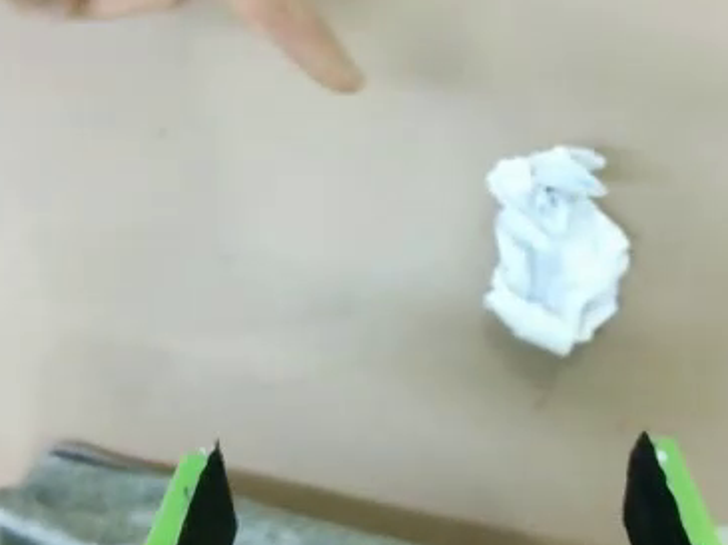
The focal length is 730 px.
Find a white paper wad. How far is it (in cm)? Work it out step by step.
Pixel: (555, 250)
Edges: (554, 354), (560, 146)
Size in the image = sqrt((560 - 554)^2 + (354 - 146)^2) = 208 px
Physical size ≈ 7.6 cm
Depth = focal length * physical size / size in the image = 730 * 7.6 / 208 = 26.7 cm
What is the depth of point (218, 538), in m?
0.13
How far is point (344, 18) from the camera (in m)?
0.28
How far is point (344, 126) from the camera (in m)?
0.29
